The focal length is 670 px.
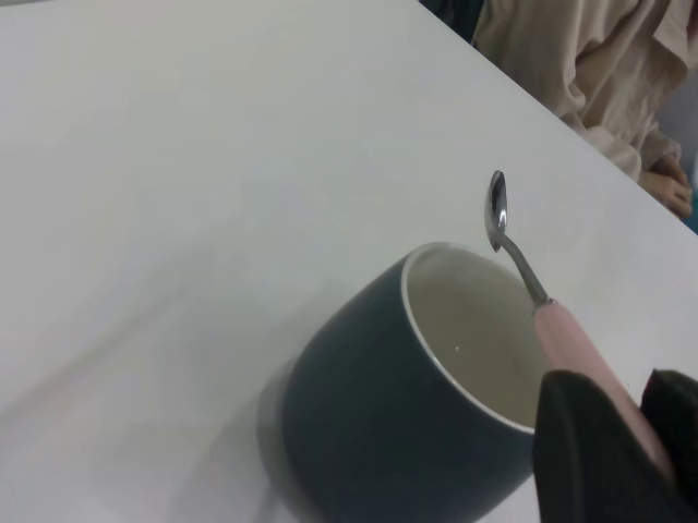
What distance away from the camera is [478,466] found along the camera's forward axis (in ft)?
0.69

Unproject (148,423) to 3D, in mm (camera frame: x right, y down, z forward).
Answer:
(-73, 54, 236)

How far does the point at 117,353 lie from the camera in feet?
0.81

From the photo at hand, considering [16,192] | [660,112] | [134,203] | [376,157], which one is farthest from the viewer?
[660,112]

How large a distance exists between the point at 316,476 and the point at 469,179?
0.997 feet

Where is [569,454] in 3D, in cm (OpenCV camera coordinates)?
(3.1, 2.7, 9.8)

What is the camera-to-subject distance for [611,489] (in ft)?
0.28

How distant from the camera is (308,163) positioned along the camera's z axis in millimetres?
397

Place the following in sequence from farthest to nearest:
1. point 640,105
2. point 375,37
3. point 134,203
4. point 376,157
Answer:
1. point 640,105
2. point 375,37
3. point 376,157
4. point 134,203

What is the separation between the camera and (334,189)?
0.39m

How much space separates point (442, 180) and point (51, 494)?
33.5 cm

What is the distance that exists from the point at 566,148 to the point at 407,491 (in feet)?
1.66

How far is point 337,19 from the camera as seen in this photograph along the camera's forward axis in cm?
56.4

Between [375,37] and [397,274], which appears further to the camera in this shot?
[375,37]

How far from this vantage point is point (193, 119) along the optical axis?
36.7cm

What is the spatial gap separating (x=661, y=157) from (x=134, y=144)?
38.92 inches

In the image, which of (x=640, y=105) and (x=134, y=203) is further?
(x=640, y=105)

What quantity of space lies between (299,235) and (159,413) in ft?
0.44

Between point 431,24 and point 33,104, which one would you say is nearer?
point 33,104

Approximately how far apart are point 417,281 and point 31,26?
10.04 inches

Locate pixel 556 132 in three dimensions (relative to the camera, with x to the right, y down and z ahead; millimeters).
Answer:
(200, -137, 671)

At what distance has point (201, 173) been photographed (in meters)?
0.34

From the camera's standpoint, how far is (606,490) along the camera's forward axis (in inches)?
3.33
